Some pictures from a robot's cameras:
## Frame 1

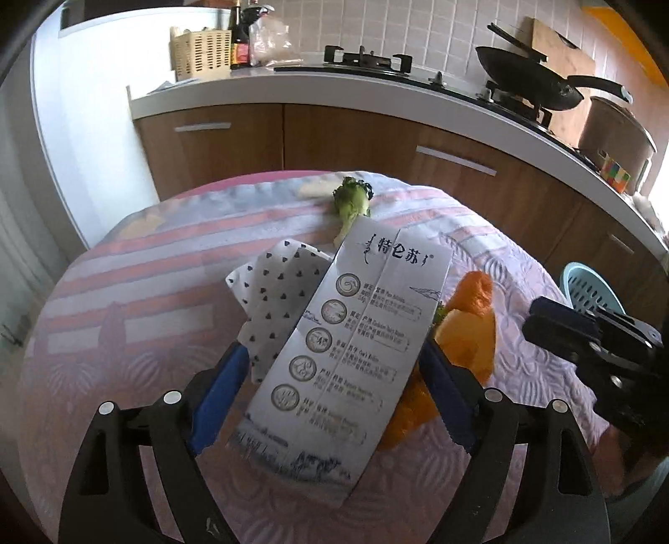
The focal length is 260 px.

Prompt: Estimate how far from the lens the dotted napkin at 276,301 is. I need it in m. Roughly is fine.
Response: About 0.13m

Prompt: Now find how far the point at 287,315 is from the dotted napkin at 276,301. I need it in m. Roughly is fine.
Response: About 0.01m

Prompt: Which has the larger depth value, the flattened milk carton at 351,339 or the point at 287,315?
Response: The point at 287,315

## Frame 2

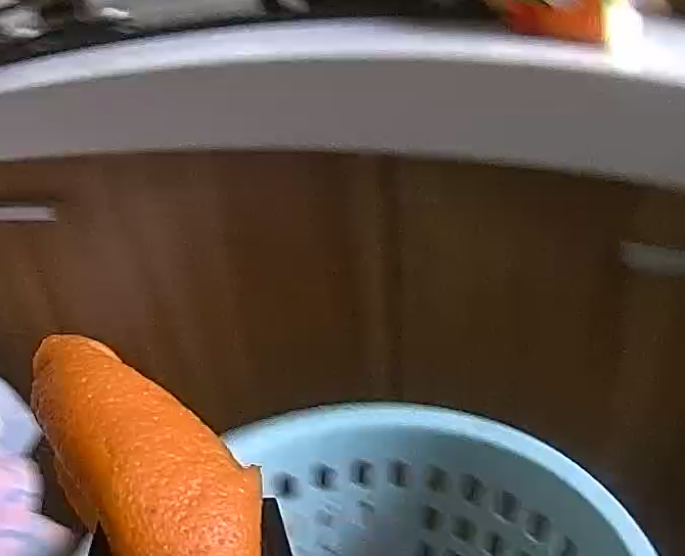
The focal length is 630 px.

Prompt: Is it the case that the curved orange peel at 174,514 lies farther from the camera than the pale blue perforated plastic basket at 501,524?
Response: No

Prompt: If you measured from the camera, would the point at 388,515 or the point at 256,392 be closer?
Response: The point at 388,515

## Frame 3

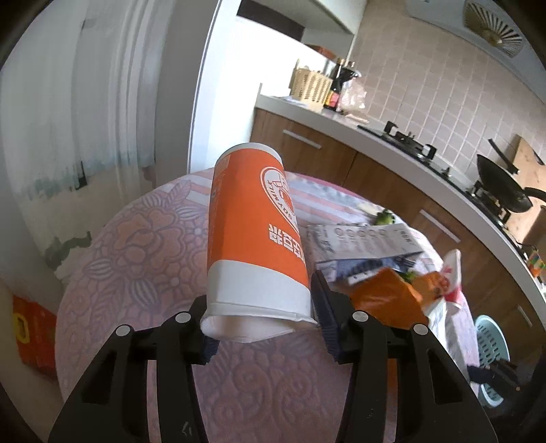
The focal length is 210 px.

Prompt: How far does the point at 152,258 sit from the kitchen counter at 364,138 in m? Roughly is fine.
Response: About 0.53m

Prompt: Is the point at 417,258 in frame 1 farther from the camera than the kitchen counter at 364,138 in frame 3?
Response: No

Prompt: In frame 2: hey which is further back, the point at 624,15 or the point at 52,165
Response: The point at 52,165

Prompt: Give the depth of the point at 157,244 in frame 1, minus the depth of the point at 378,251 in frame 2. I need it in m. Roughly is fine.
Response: -0.17m

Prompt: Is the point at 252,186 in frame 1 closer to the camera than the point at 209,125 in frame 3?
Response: Yes

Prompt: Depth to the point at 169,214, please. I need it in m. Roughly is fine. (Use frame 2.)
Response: About 0.39m

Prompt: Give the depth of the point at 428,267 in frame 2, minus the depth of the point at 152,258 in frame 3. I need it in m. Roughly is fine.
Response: 0.17m

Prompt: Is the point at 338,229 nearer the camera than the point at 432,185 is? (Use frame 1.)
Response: Yes

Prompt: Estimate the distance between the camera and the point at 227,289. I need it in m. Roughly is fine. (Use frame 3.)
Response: About 0.07m

